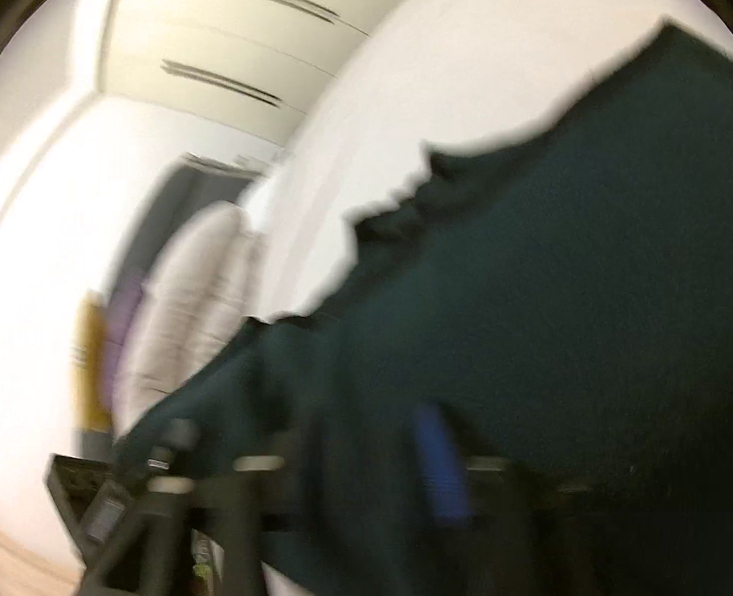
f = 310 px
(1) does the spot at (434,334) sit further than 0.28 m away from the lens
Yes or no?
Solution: No.
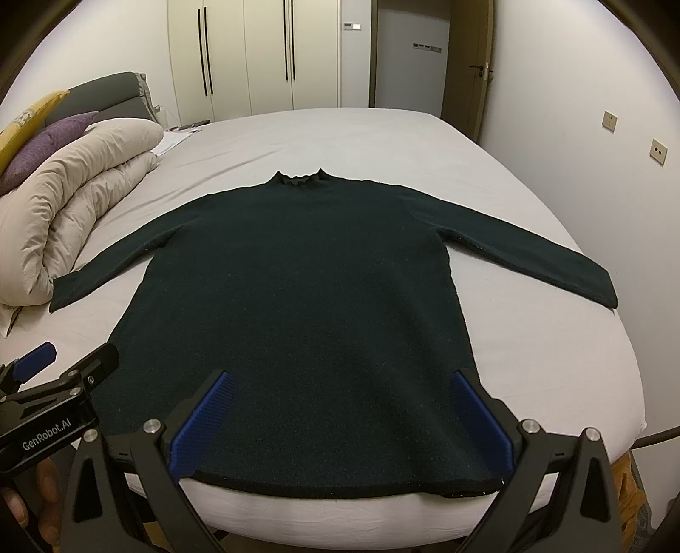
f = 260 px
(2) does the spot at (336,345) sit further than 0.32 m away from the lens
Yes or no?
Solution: No.
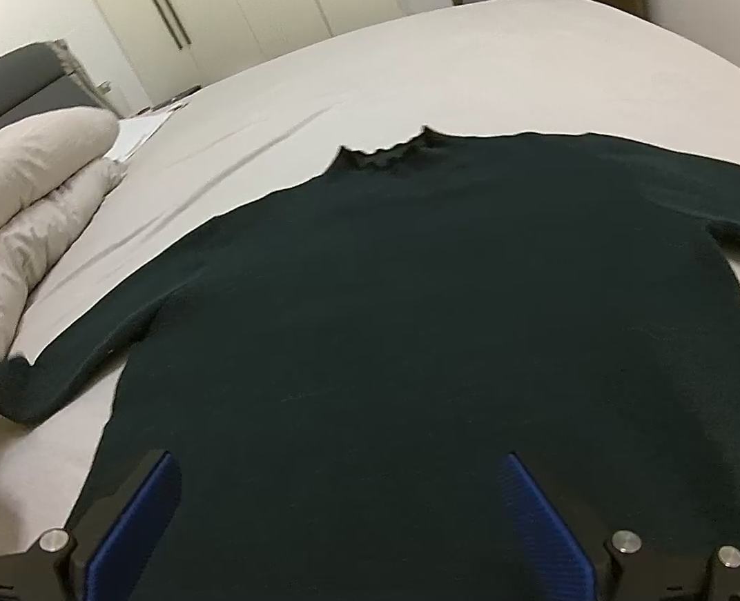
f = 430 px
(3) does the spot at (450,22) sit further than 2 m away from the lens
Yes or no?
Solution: No.
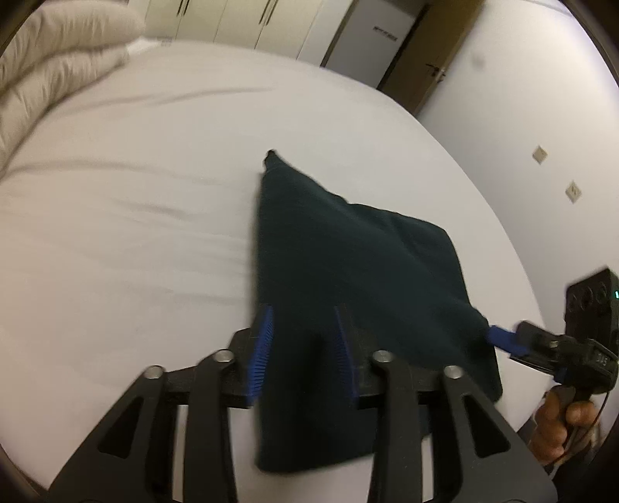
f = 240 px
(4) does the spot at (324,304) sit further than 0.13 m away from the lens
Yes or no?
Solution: Yes.
